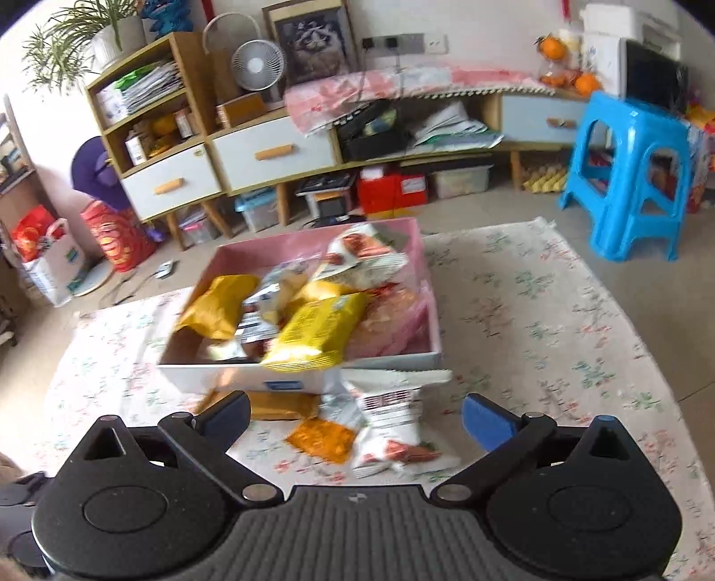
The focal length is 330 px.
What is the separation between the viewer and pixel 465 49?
0.89m

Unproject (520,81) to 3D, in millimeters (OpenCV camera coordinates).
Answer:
(516, -753, 773)

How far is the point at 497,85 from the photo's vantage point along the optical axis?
0.78 meters

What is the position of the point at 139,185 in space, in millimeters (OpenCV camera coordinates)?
(-776, -461, 917)

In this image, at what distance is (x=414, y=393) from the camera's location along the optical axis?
210 millimetres

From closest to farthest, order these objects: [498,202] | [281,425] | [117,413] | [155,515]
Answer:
[155,515] < [281,425] < [117,413] < [498,202]

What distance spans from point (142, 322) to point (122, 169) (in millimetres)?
903

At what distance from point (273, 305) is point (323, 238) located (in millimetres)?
129

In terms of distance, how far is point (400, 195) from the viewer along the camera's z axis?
1.06 m

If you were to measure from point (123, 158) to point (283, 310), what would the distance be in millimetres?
1117

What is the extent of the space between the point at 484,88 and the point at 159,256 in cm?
136.9

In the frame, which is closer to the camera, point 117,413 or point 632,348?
point 632,348

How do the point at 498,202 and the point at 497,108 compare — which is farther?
the point at 498,202

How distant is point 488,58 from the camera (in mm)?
903

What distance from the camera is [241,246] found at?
0.40 m

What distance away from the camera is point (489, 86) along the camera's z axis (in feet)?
2.57

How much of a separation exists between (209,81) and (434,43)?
2.638ft

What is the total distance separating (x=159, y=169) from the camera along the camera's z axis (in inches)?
35.14

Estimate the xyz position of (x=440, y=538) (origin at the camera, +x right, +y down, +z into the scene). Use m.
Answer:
(0.013, 0.036, 0.044)

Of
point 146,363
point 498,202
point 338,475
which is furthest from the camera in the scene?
point 498,202

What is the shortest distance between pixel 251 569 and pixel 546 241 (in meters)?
0.44

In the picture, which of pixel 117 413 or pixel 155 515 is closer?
pixel 155 515

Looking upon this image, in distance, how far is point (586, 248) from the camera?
818 millimetres
